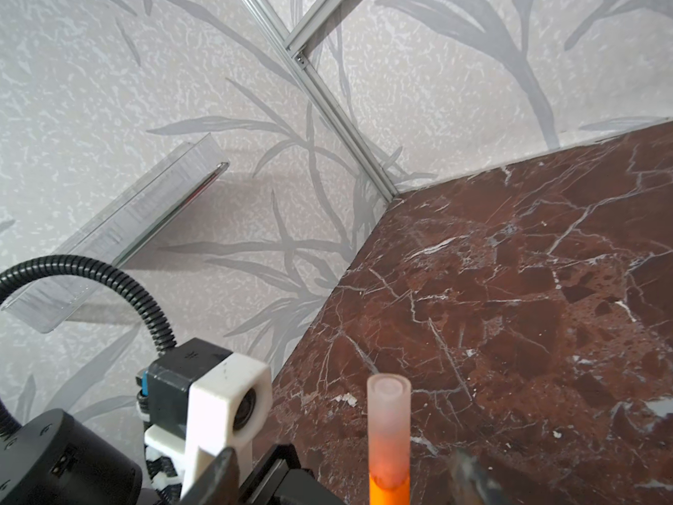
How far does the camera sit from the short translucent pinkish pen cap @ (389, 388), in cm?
12.1 centimeters
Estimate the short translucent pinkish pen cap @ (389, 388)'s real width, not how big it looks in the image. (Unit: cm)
1.5 centimeters
